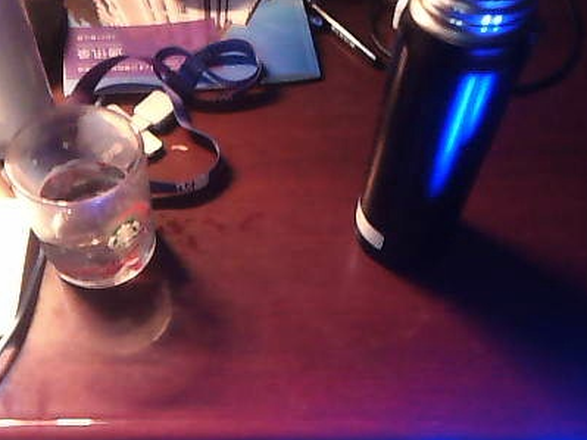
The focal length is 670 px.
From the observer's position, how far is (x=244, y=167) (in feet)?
1.659

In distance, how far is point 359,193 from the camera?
0.496 m

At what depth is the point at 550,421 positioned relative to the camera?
1.306 ft

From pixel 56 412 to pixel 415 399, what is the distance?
0.214m

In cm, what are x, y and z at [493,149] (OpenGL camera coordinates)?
(15.3, 5.3, -53.2)

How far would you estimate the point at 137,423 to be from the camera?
380mm

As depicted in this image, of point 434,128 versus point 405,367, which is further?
point 405,367

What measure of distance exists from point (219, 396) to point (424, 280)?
0.521 ft

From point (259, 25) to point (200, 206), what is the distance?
0.198 m

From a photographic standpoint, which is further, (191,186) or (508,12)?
(191,186)

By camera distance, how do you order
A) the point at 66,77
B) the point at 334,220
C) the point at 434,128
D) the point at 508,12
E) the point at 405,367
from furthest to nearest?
the point at 66,77, the point at 334,220, the point at 405,367, the point at 434,128, the point at 508,12

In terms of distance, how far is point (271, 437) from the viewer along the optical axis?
0.382m

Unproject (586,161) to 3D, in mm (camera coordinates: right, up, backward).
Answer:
(220, 43, -530)

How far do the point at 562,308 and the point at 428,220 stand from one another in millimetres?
113

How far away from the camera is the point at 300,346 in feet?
1.367

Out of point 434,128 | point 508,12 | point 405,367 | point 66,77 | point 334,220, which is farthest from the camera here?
point 66,77

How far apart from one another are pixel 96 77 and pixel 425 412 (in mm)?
358

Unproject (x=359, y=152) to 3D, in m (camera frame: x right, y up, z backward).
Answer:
(0.050, 0.051, -0.522)

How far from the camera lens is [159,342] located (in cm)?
41.1

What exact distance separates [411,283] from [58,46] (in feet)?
1.166

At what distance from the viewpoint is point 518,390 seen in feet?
1.339

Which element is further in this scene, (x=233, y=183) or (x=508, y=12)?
(x=233, y=183)

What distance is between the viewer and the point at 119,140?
15.43 inches
